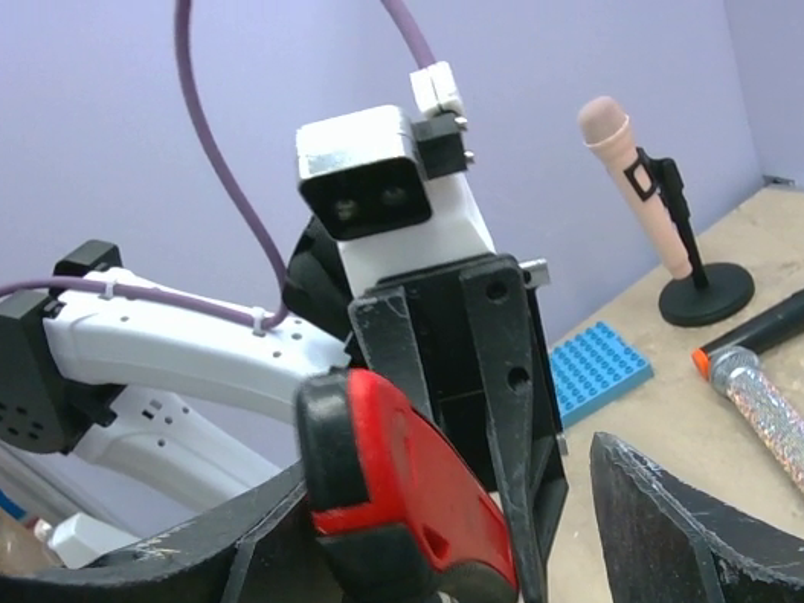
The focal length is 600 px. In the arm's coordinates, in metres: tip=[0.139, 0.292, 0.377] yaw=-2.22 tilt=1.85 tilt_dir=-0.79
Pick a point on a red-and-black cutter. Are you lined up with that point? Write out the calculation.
Red-and-black cutter: pixel (411, 527)
Spot straight below the gripper: (473, 448)
Error right in the picture ≈ 0.003 m
Error up in the picture ≈ -0.049 m
Picture right, in the arm's axes = (cos(yaw), sin(yaw)) = (cos(-2.22), sin(-2.22)) = (-0.605, -0.797)
Picture up, in the arm's axes = (-sin(yaw), cos(yaw)) = (0.797, -0.605)
Move = error right × picture right + error up × picture up = 0.003 × (-0.605, -0.797) + (-0.049) × (0.797, -0.605) = (-0.041, 0.027) m
Goal = tip + move = (0.139, 0.292) + (-0.041, 0.027) = (0.098, 0.319) m
Length of the move = √((-0.041)² + 0.027²) = 0.049 m
Lined up (within 0.02 m)? 0.049 ≥ 0.02, so no
